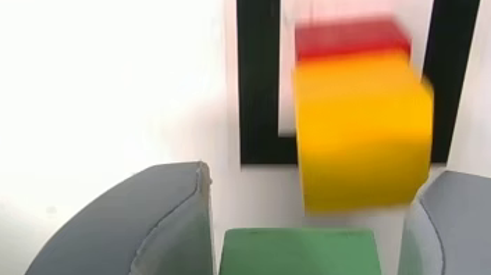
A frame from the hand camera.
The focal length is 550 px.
From the camera's viewpoint, the closer of the red cube @ (349, 36) and the yellow cube @ (363, 140) is the yellow cube.
A straight line from the red cube @ (349, 36) to the yellow cube @ (363, 140) would be 0.059 m long.
From the image, the width of the yellow cube @ (363, 140) is estimated at 0.039 m.
